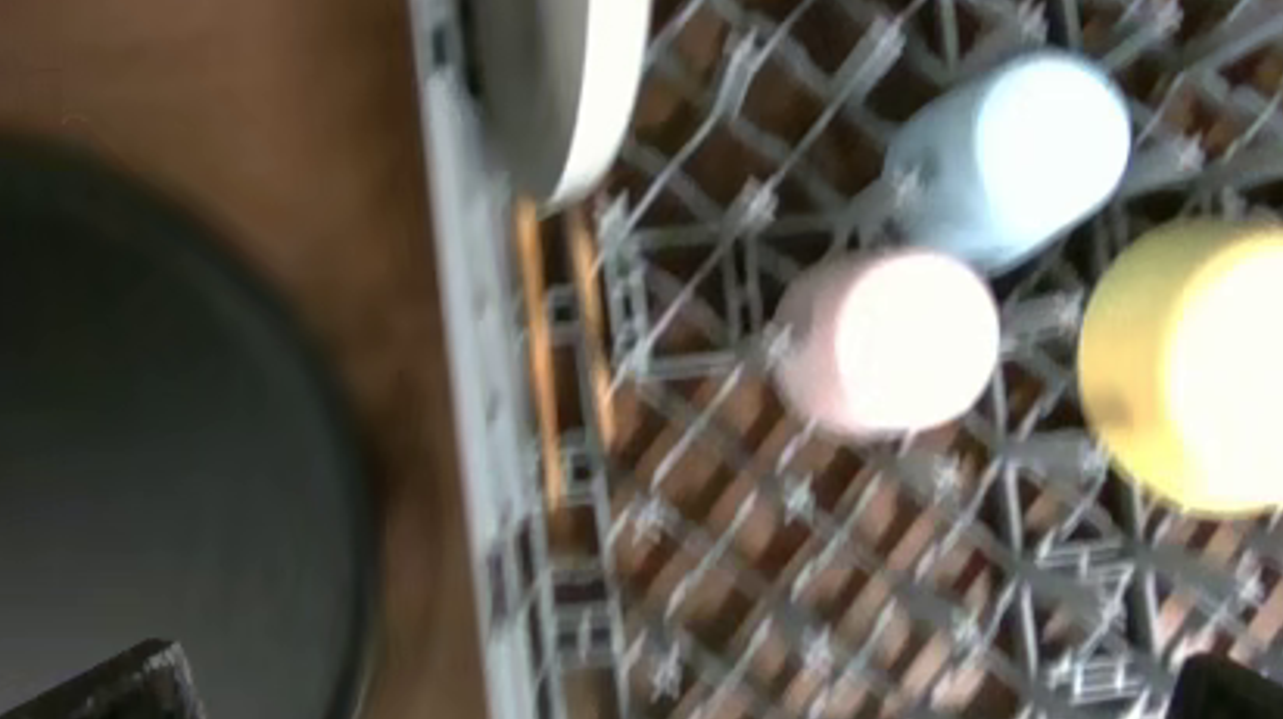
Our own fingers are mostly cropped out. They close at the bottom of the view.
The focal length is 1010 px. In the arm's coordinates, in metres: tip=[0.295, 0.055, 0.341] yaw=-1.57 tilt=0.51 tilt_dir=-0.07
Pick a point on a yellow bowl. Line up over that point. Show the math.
Yellow bowl: pixel (1250, 347)
Spot straight below the gripper: (648, 478)
Offset right in the image ~ 0.215 m
Offset up in the image ~ 0.053 m
Image right, in the arm's axes = (cos(yaw), sin(yaw)) = (cos(-1.57), sin(-1.57)) = (0.001, -1.000)
Image up, in the arm's axes = (-sin(yaw), cos(yaw)) = (1.000, 0.001)
Move = offset right * image right + offset up * image up = 0.215 * (0.001, -1.000) + 0.053 * (1.000, 0.001) = (0.053, -0.215) m
Target = tip + move = (0.295, 0.055) + (0.053, -0.215) = (0.348, -0.160) m
Distance to move = sqrt(0.053**2 + (-0.215)**2) = 0.221 m
Lined up already (within 0.02 m)? 0.221 >= 0.02, so no
